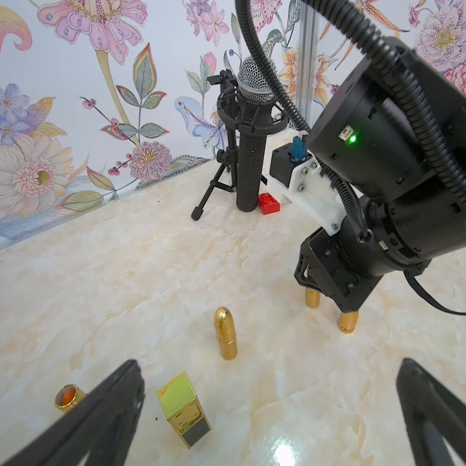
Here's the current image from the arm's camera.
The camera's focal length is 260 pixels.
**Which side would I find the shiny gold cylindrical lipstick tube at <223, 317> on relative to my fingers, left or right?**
left

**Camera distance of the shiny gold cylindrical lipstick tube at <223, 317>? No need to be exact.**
24 centimeters

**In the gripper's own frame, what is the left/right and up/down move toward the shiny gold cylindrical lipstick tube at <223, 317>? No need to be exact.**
left: 4 centimeters; down: 9 centimeters

